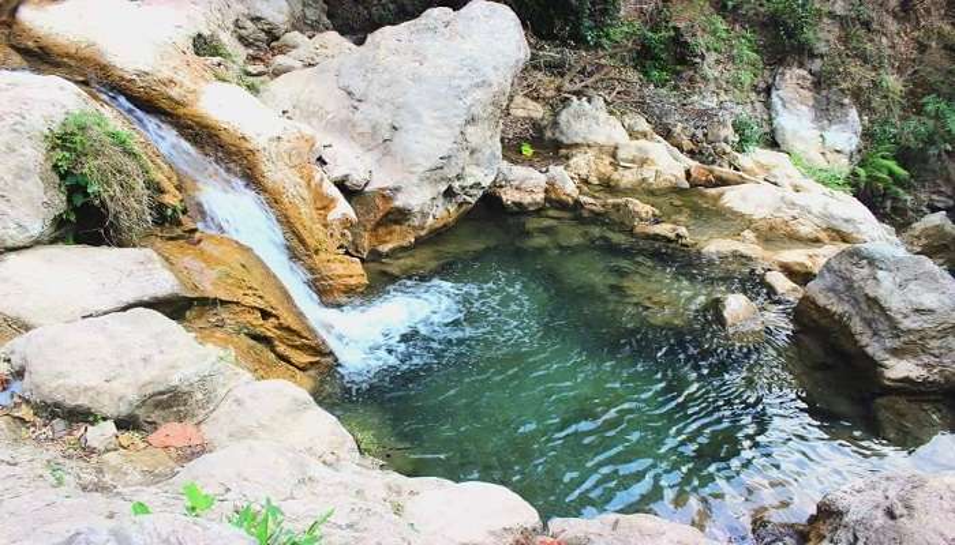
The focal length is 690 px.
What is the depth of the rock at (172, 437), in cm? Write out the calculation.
Endpoints: (147, 437), (203, 436)
Physical size: about 33.5 cm
Apparent size = sqrt((203 - 147)^2 + (437 - 436)^2) = 56 px
Depth = focal length * physical size / apparent size = 690 * 33.5 / 56 = 412.8 cm
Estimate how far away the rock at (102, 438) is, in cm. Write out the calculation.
Endpoints: (82, 436), (118, 436)
Physical size: about 19.7 cm
Apparent size = 118 - 82 = 36 px
Depth = focal length * physical size / apparent size = 690 * 19.7 / 36 = 377.6 cm
